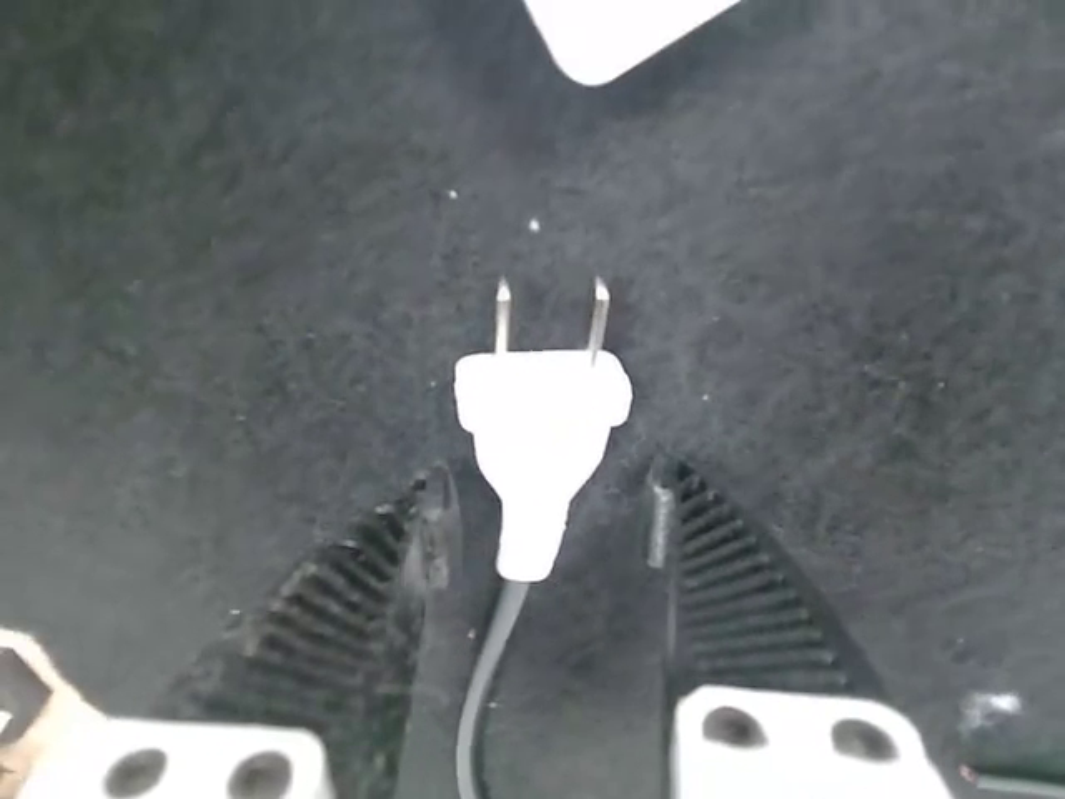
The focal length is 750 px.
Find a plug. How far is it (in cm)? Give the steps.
Position in the image: (541, 411)
Endpoints: (475, 441), (630, 404)
Size in pixels = sqrt((630 - 475)^2 + (441 - 404)^2) = 159 px
Actual size ≈ 2.5 cm
Distance from the camera = focal length * actual size / size in pixels = 750 * 2.5 / 159 = 11.8 cm
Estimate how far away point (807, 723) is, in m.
0.076
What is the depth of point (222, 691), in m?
0.082
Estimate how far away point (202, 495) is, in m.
0.123
